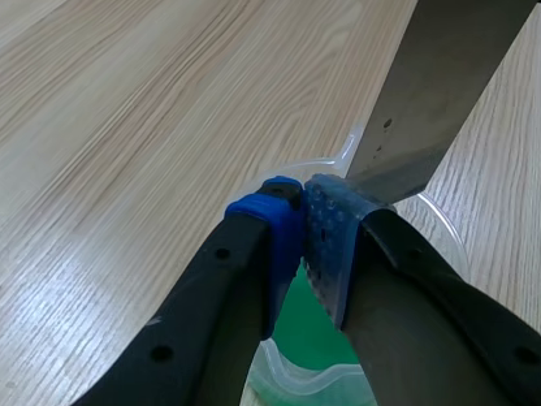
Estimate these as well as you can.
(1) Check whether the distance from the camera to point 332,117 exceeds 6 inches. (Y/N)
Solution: Y
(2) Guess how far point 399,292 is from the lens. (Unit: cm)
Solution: 9.0 centimeters
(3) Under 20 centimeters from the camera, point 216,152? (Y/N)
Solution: N
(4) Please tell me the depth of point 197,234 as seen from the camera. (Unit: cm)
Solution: 29.3 centimeters
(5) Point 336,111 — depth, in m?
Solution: 0.369 meters
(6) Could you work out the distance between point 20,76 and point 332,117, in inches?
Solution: 9.2 inches
